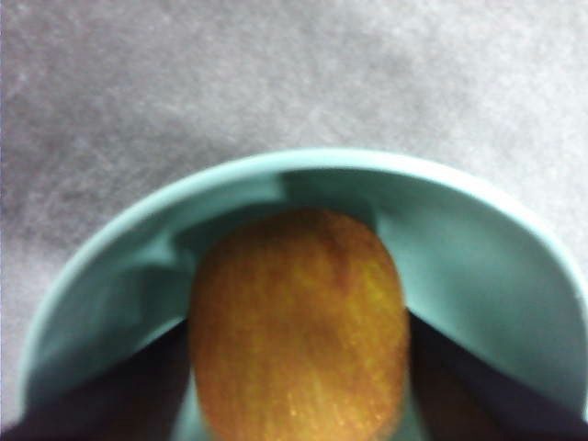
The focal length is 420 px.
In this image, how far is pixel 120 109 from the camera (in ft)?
0.391

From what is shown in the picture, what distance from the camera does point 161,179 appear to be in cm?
12.7

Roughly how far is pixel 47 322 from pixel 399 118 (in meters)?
0.102

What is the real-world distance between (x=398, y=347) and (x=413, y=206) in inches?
1.87

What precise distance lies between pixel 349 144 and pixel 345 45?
0.028m

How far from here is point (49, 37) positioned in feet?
0.368

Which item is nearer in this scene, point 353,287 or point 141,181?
point 353,287

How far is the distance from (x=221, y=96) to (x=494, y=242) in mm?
93

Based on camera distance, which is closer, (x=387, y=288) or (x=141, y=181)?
(x=387, y=288)

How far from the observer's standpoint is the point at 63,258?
0.133 m

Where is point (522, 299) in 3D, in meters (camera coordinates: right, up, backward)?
(0.066, -0.023, -0.124)

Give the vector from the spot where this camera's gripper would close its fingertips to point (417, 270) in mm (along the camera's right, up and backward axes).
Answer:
(38, 13, -15)

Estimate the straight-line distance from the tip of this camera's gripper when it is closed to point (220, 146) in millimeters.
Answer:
58

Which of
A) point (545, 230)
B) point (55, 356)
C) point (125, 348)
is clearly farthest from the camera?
point (545, 230)

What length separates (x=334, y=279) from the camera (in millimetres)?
92

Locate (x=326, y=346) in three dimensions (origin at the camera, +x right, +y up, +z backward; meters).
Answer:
(0.006, -0.027, -0.090)

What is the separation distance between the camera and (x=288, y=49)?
0.382ft

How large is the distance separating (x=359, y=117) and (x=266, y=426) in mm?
86

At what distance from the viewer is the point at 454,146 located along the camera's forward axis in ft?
0.421

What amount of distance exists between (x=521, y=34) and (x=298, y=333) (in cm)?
10.4

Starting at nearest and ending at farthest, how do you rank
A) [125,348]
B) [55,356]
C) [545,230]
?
[55,356] → [125,348] → [545,230]

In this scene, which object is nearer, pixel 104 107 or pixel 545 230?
pixel 104 107

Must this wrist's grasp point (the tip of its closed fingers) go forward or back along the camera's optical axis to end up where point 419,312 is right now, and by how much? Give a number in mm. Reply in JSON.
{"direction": "forward", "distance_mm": 20}

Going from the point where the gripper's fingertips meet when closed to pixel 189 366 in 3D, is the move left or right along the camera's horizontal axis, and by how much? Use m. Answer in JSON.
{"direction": "left", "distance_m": 0.030}

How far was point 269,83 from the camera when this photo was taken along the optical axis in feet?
0.390

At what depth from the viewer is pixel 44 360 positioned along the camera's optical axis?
0.081 m

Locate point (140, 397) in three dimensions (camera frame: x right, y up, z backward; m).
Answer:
(-0.033, -0.036, -0.085)
